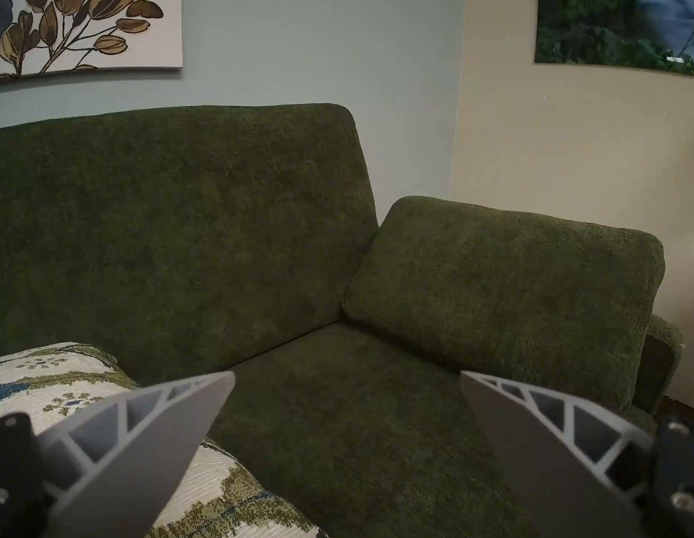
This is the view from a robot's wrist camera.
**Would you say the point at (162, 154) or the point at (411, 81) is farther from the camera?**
the point at (411, 81)

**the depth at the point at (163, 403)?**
0.083 m

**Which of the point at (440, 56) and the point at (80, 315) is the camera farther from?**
the point at (440, 56)

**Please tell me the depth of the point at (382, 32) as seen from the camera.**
1.170 m

